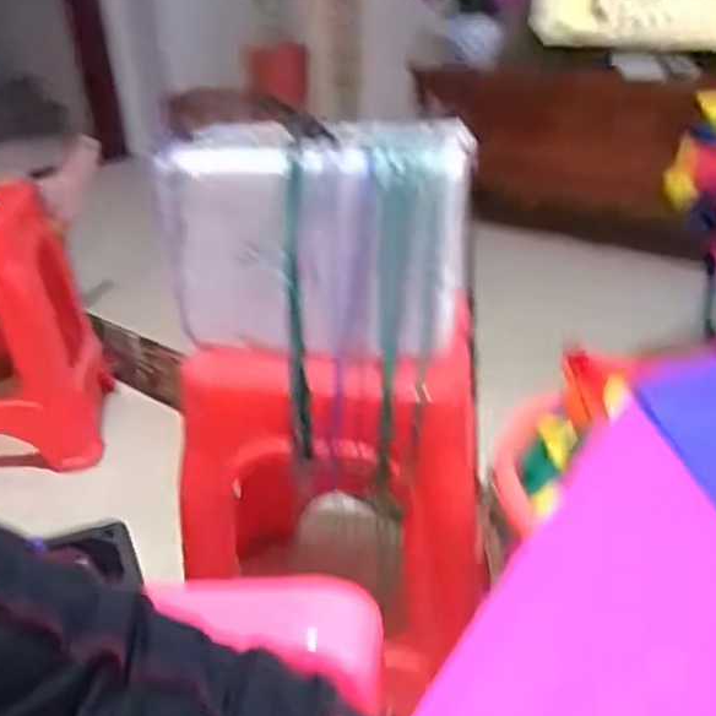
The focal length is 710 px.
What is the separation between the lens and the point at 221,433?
73.4 cm

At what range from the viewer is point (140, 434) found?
5.169 feet

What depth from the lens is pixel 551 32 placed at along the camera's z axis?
229.8 centimetres

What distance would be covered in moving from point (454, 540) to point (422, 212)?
32.2 cm

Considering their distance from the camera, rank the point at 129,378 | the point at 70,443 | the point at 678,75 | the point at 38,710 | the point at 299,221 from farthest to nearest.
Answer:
the point at 678,75, the point at 129,378, the point at 70,443, the point at 299,221, the point at 38,710

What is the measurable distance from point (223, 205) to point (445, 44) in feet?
6.794

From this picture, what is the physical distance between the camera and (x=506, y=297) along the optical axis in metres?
2.506

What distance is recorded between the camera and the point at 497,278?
2.513 m

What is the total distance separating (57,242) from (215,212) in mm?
965

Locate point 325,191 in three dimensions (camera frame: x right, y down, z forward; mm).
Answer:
(-30, -135, 653)

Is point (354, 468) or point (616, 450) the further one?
point (354, 468)

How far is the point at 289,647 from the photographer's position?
13.82 inches

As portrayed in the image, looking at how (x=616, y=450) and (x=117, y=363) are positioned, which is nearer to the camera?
(x=616, y=450)

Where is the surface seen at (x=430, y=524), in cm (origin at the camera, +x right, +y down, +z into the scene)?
(7.4, 17.5, 71.8)

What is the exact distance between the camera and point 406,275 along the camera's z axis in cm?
67.0

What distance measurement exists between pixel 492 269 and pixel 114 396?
1406 mm

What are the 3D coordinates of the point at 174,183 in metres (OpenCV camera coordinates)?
(-0.166, -0.148, 0.674)

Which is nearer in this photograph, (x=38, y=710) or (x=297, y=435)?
(x=38, y=710)

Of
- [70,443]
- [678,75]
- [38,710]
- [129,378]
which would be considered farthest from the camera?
[678,75]

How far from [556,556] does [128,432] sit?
1.319m

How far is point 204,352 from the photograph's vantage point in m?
0.743

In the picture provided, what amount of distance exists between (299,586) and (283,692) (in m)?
0.087

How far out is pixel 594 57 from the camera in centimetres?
227.9
